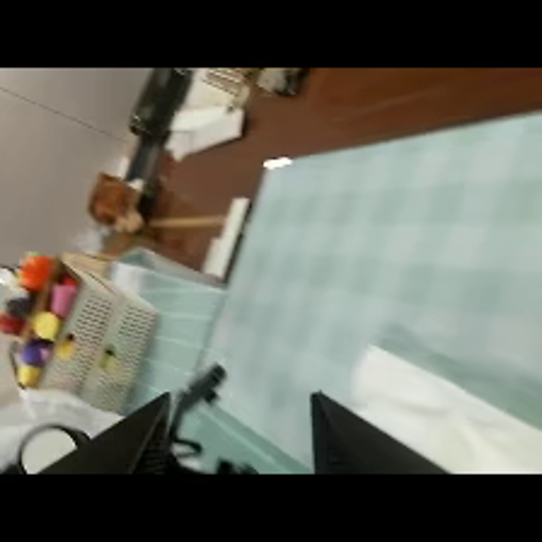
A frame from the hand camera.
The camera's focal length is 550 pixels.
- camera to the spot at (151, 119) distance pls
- Close to 49.4 inches.
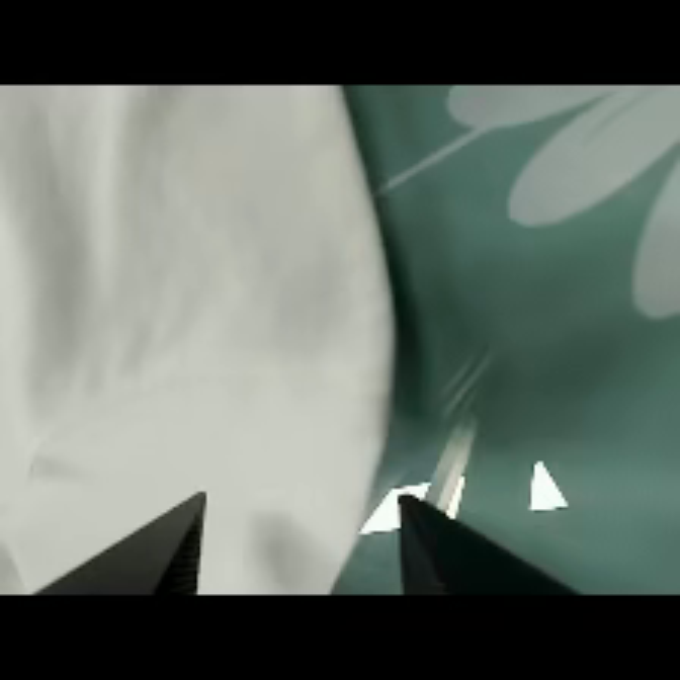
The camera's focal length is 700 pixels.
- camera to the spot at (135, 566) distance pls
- Close to 5.7 inches.
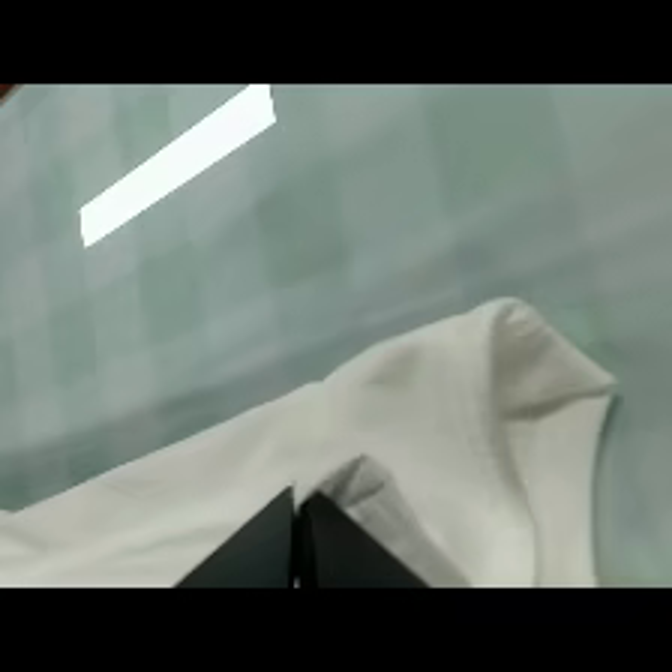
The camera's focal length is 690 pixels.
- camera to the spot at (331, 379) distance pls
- Close to 9.4 inches.
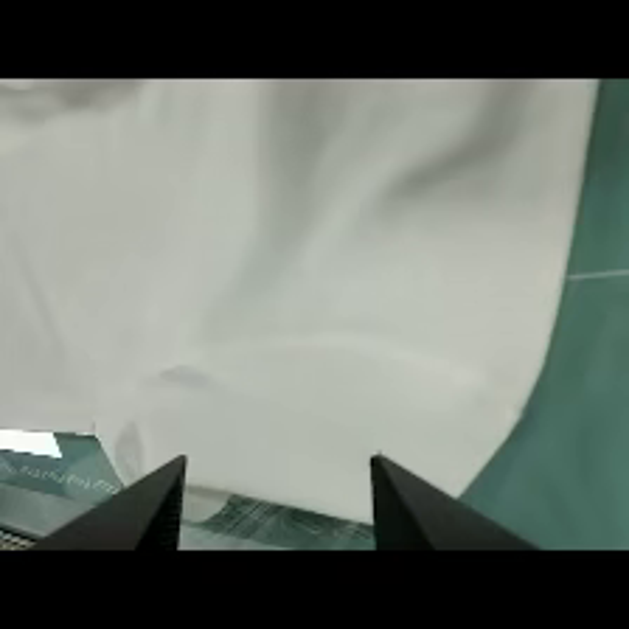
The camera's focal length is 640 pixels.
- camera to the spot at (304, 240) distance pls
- Close to 10.1 inches.
